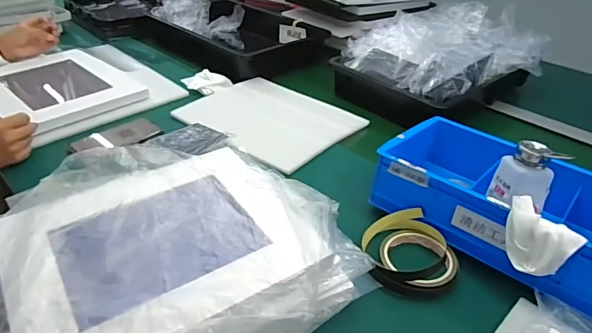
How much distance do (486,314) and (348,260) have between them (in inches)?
6.42

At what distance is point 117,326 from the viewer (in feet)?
1.27

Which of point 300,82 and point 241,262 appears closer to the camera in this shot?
point 241,262

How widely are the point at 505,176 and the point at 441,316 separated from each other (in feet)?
0.65

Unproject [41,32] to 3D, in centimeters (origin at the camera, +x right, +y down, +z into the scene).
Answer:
(-57.3, -30.3, 98.6)

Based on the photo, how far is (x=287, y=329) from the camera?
0.41m

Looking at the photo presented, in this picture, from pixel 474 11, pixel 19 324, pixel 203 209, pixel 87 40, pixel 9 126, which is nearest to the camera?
pixel 19 324

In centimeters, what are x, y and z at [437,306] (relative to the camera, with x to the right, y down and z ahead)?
(16.2, 16.0, 50.0)

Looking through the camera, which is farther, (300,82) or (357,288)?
(300,82)

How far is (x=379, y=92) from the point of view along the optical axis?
872 millimetres

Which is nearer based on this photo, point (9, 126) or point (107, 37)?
point (9, 126)

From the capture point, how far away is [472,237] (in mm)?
546

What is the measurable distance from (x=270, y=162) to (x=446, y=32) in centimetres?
54.8

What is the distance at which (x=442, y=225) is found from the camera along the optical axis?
565 mm

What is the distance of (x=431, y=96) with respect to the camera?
81.3cm

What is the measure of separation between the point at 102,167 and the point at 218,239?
20.7 centimetres

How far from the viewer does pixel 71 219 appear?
50.3 cm

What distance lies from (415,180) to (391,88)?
333mm

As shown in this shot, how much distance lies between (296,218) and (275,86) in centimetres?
51.4

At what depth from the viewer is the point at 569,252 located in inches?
17.96

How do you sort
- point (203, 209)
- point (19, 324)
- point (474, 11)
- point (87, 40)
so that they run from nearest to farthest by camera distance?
point (19, 324) → point (203, 209) → point (474, 11) → point (87, 40)

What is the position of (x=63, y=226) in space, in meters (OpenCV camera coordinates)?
(-0.260, 0.067, 0.489)

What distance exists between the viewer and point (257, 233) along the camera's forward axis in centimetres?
49.7
